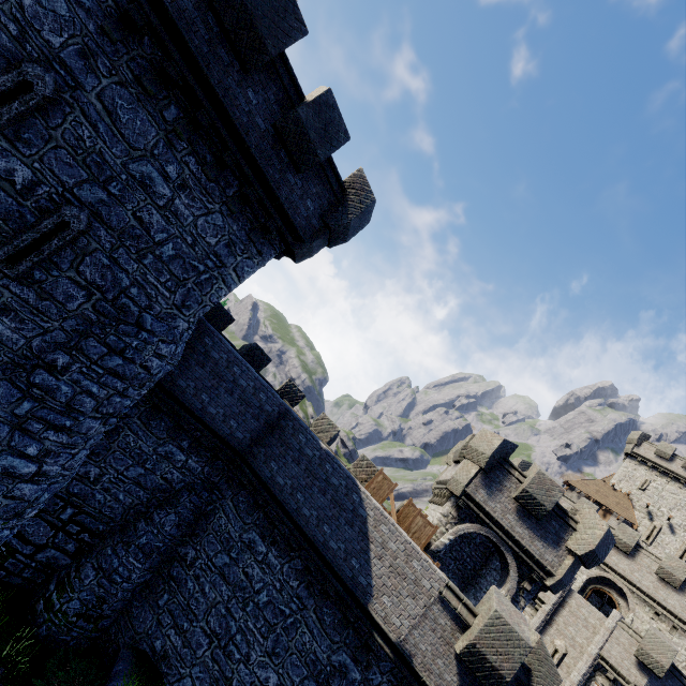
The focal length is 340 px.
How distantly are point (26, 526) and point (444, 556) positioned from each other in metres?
18.9

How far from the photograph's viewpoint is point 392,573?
1183cm

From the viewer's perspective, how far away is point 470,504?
639 inches

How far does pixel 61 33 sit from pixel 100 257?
4352mm

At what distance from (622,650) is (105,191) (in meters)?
34.8

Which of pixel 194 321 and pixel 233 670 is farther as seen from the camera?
pixel 233 670

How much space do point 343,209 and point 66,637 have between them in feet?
53.9

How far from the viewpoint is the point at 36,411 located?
27.2ft

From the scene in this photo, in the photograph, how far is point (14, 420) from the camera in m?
8.08

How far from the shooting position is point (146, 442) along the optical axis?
41.4 ft

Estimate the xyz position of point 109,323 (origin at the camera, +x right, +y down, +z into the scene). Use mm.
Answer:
(-6096, -519, 8969)

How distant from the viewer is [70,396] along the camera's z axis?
8609 mm

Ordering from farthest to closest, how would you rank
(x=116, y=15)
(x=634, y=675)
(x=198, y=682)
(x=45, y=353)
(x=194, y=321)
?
1. (x=634, y=675)
2. (x=198, y=682)
3. (x=194, y=321)
4. (x=45, y=353)
5. (x=116, y=15)

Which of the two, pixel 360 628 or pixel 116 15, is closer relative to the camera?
pixel 116 15

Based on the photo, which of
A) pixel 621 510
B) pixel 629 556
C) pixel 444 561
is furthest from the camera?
pixel 621 510

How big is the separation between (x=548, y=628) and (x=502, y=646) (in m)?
19.2

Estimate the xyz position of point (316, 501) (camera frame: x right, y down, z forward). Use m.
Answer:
(-0.99, 5.96, 12.93)

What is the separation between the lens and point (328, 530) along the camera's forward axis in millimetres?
12523

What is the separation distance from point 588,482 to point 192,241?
49.2 m

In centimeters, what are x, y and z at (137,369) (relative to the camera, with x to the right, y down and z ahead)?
(-569, 73, 950)

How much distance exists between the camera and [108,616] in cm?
1178

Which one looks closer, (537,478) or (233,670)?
(233,670)

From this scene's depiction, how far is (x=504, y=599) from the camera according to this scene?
11570 mm
